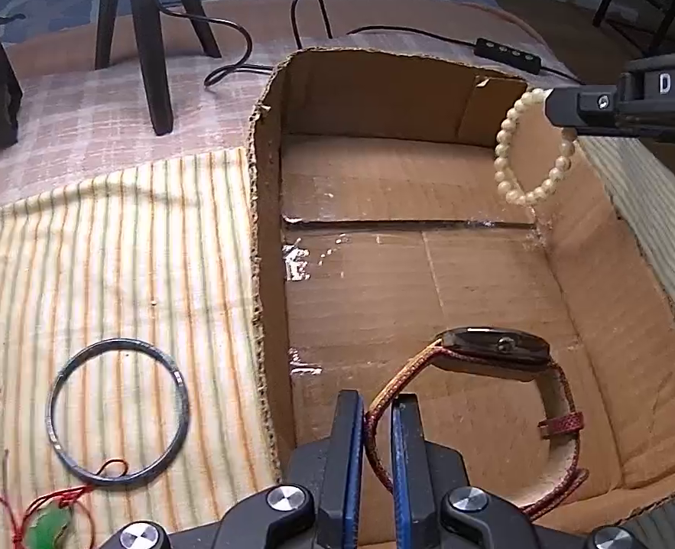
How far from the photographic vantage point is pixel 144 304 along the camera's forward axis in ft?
0.733

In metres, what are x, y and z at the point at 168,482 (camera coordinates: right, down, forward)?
(-0.072, 0.086, 0.175)

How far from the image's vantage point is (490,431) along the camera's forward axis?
0.645ft

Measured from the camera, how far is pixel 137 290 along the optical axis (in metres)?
0.228

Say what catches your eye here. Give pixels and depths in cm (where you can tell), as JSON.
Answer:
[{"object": "open cardboard box", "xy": [617, 264], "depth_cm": 21.2}, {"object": "dark bangle", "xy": [118, 413]}, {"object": "cream bead bracelet", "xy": [517, 164]}, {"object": "wristwatch", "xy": [494, 344], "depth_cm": 11.9}]

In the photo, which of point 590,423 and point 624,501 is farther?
point 590,423

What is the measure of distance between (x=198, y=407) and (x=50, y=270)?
11.9 centimetres

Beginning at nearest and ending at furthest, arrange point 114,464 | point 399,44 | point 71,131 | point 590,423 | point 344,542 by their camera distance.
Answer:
point 344,542
point 114,464
point 590,423
point 71,131
point 399,44

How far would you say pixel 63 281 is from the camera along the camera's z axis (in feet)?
0.735

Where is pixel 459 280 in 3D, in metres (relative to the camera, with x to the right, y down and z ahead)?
(0.065, 0.003, 0.247)

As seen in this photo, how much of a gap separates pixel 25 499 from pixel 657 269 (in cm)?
39.9

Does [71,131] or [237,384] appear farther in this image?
[71,131]

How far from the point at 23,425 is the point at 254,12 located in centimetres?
42.7

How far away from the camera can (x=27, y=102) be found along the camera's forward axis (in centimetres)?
31.9

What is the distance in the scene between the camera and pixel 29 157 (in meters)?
0.280

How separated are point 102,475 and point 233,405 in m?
0.069

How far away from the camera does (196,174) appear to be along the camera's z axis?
0.910 ft

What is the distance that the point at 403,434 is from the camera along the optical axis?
100 millimetres
